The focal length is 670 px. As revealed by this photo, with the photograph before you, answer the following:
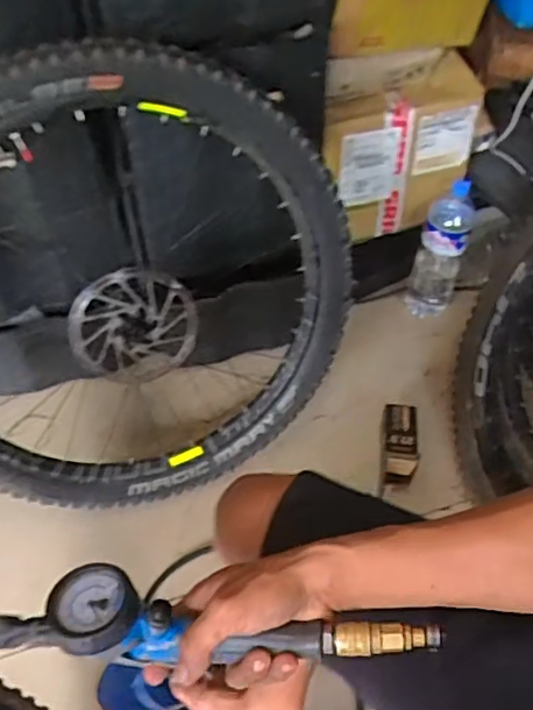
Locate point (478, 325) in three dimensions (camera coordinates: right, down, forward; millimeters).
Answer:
(374, -51, 1198)

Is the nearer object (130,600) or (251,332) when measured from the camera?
(130,600)

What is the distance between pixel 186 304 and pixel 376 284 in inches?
24.40

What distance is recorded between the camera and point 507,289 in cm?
116.1

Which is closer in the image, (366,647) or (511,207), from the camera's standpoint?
(366,647)

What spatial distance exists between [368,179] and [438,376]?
0.39 m

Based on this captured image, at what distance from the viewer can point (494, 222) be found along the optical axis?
4.920 feet

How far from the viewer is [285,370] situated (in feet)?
3.66

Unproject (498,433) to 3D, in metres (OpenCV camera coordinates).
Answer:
(0.396, 0.135, 1.147)

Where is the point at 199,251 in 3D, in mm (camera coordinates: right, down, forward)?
(-112, -171, 1141)

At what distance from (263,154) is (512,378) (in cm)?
60.0

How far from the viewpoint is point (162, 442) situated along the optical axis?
1.23 m

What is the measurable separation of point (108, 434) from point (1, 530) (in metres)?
0.25

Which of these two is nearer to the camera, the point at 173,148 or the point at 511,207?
the point at 173,148

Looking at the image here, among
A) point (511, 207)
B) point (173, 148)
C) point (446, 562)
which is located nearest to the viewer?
point (446, 562)

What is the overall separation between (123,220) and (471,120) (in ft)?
1.97

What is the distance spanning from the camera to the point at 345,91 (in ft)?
3.64

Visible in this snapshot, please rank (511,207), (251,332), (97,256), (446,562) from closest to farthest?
(446,562), (97,256), (251,332), (511,207)

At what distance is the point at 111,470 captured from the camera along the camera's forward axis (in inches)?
43.06

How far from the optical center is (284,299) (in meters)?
1.18

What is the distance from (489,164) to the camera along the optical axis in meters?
1.27

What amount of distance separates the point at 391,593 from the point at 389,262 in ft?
3.49

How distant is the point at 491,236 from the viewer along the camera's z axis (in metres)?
1.51
